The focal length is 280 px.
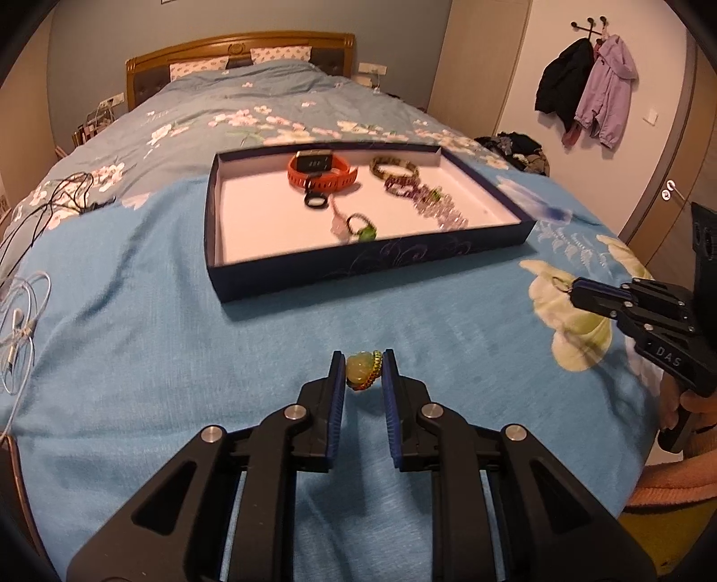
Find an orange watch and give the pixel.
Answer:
[320, 172]

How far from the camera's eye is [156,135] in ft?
1.77

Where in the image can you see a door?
[671,179]

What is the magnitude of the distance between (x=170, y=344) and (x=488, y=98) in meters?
2.35

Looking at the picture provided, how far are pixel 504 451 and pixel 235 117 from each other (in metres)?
0.81

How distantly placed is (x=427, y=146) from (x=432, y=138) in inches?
21.48

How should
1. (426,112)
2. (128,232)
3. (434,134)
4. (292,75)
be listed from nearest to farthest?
(128,232) → (434,134) → (292,75) → (426,112)

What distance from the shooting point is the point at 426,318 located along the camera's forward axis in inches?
7.00

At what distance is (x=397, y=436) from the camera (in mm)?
73

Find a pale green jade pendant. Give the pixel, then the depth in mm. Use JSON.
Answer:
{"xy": [359, 370], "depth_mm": 122}

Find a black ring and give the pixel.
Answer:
(315, 200)

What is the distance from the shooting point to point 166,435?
0.10 metres

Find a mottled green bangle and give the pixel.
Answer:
(394,167)

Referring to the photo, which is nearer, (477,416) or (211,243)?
(477,416)

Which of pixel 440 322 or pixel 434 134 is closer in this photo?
pixel 440 322

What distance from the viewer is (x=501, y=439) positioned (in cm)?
6.5

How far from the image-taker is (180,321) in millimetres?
145

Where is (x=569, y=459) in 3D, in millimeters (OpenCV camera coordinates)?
(134, 110, 113)

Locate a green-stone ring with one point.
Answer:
(360, 226)

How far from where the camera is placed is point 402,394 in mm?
90

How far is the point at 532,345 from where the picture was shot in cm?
17.3

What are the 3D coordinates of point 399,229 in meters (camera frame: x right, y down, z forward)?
(0.034, -0.052, 0.238)
